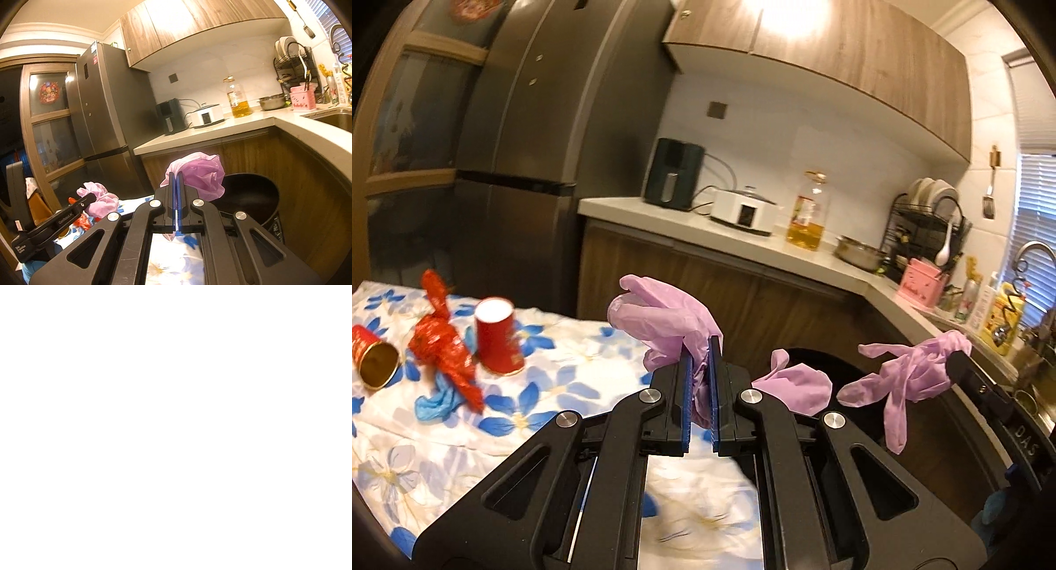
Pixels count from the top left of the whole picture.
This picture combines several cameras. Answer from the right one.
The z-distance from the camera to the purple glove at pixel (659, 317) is 12 centimeters.
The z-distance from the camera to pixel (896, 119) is 79 centimeters.
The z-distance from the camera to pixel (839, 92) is 84 centimeters.
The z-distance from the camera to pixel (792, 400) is 11 centimeters.
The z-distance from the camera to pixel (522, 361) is 28 centimeters.
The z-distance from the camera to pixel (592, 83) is 60 centimeters.
